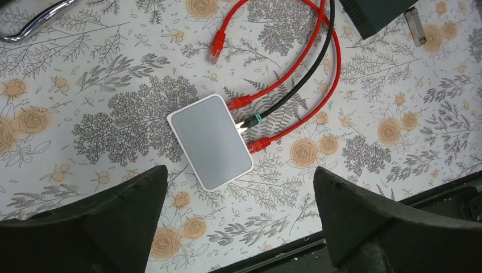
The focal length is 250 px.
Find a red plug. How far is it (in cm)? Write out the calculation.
Pixel: (218, 41)
Edge pixels: (210, 62), (222, 31)
Size in pixels = sqrt((222 - 210)^2 + (62 - 31)^2) = 33 px
Actual size: about 4.0 cm
Depth = focal length * actual size / size in pixels = 250 * 4.0 / 33 = 30.3 cm
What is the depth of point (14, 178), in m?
0.265
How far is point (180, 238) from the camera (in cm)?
30.3
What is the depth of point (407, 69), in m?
0.381
